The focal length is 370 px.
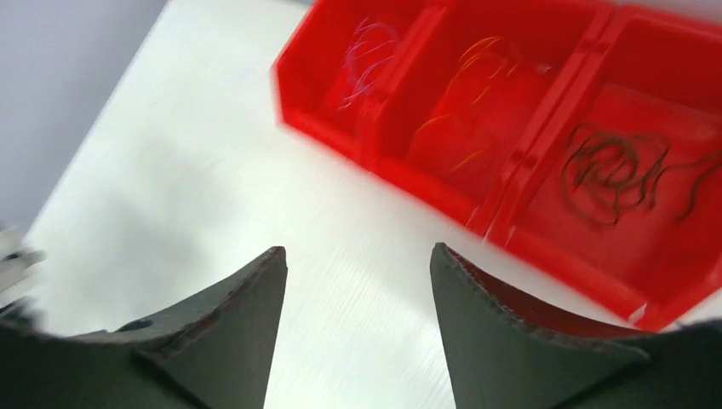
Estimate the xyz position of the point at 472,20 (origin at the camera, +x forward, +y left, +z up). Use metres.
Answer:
(0.321, -0.097, 0.165)

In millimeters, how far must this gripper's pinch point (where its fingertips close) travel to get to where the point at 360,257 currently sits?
203

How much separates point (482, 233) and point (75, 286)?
1.787 ft

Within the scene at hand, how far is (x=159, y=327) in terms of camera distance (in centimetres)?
7.1

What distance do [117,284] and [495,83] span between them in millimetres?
507

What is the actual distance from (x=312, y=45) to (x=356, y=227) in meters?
0.183

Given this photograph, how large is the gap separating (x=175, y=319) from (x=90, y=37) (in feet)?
2.209

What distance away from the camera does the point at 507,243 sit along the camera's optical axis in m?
0.270

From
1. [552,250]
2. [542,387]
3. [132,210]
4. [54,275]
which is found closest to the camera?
[542,387]

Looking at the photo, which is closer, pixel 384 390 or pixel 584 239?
pixel 584 239

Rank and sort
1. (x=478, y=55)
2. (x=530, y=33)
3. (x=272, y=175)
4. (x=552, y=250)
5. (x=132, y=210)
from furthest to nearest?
(x=132, y=210)
(x=272, y=175)
(x=478, y=55)
(x=530, y=33)
(x=552, y=250)

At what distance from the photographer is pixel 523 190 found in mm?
239

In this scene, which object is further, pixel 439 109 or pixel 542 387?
pixel 439 109

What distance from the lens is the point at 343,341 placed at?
0.338 m

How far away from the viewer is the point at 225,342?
0.082 meters

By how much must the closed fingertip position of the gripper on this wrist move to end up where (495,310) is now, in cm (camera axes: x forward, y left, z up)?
(-6.8, -3.1, -0.5)

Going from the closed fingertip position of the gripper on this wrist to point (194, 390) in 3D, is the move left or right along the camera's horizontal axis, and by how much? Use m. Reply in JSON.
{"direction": "left", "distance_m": 0.029}

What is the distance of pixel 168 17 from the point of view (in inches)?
22.50

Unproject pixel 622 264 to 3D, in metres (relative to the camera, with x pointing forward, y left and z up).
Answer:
(0.267, -0.191, -0.042)

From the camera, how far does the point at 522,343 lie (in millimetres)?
66

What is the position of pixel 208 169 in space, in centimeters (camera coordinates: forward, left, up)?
(45.6, 19.1, 4.7)

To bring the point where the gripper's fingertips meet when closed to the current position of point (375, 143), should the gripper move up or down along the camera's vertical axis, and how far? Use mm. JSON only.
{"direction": "up", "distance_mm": 71}

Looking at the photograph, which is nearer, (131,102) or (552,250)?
(552,250)

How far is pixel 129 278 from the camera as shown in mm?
465

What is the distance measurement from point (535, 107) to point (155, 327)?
13.12 inches

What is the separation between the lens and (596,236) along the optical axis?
277 millimetres

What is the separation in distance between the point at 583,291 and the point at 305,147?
29.3 centimetres
